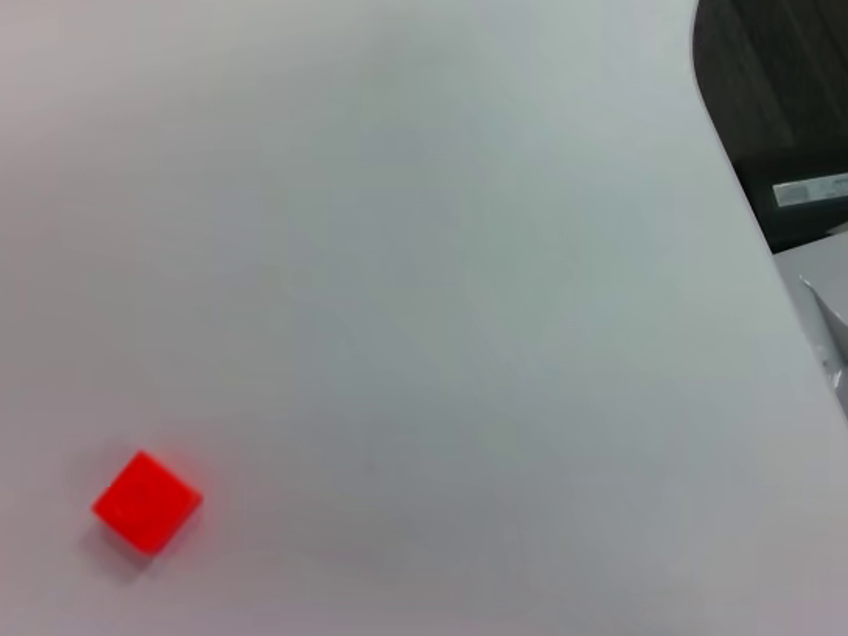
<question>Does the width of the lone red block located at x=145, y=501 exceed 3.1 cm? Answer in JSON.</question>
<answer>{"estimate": false}</answer>
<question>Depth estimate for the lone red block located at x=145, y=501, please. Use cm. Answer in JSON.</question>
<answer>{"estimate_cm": 20.2}</answer>
